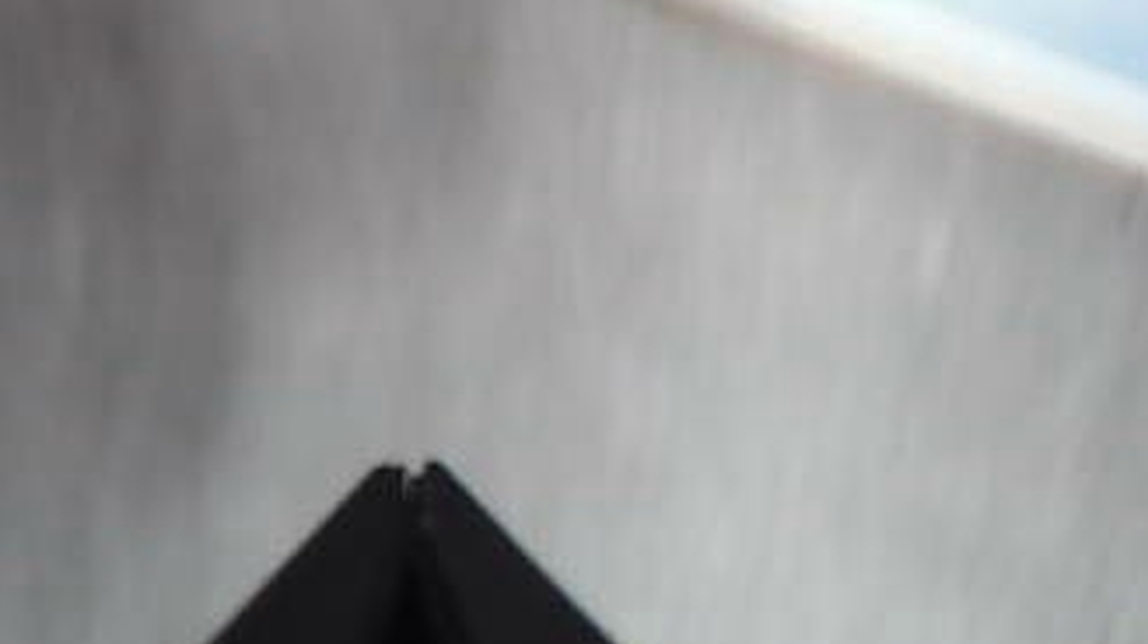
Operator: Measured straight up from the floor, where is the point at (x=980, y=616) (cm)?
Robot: Its height is 0.0 centimetres.
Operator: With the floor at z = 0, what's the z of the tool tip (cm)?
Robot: I'd estimate 4.5 centimetres.
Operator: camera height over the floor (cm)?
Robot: The camera is at 15.2 centimetres.
